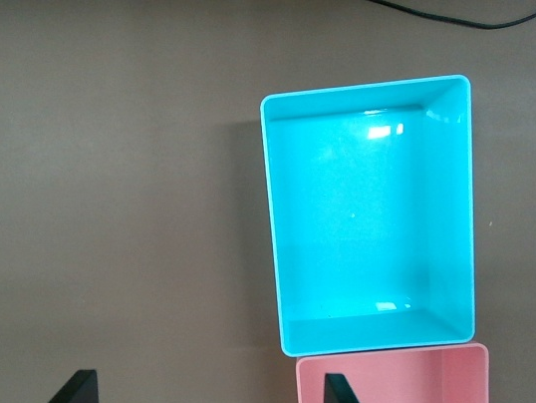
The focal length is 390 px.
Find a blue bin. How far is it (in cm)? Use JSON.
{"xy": [369, 162], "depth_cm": 54.0}
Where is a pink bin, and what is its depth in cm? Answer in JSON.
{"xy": [430, 389], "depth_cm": 58.2}
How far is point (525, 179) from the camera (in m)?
0.535
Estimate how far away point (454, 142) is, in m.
0.462
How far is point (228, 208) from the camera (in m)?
0.558
